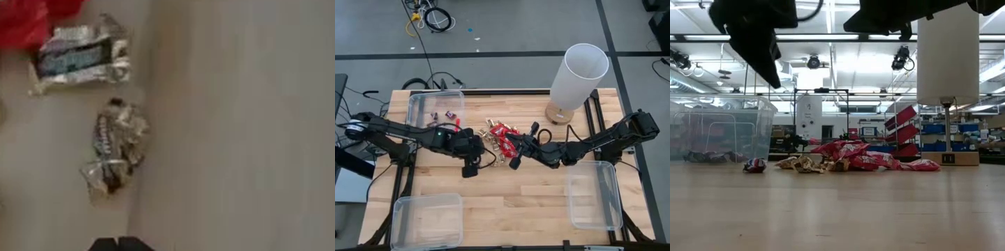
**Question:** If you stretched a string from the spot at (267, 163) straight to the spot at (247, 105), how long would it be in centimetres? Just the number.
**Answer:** 3.1

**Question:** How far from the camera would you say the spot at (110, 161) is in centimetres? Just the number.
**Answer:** 23.7

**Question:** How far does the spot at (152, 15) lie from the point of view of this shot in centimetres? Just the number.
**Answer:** 26.1

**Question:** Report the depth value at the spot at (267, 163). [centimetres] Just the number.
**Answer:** 25.0

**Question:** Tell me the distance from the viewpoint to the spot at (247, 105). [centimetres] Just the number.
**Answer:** 25.6

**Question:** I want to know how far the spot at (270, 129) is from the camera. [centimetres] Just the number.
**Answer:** 25.4

